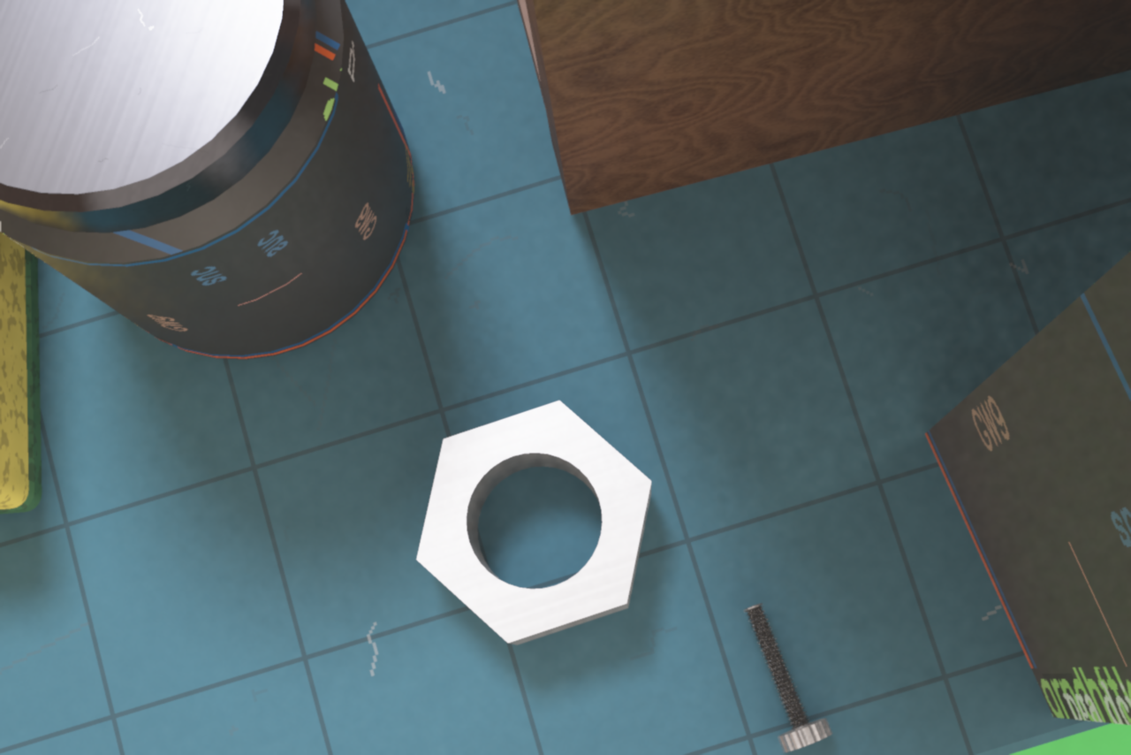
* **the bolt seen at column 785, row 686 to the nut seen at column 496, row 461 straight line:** 6.7cm
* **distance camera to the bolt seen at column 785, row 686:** 30.5cm
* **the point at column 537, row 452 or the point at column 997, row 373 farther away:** The point at column 537, row 452
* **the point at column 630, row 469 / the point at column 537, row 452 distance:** 1.7cm
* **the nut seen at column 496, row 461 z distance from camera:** 30.1cm
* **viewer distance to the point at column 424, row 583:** 31.8cm
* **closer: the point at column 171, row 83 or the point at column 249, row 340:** The point at column 171, row 83
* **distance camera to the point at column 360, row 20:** 33.9cm
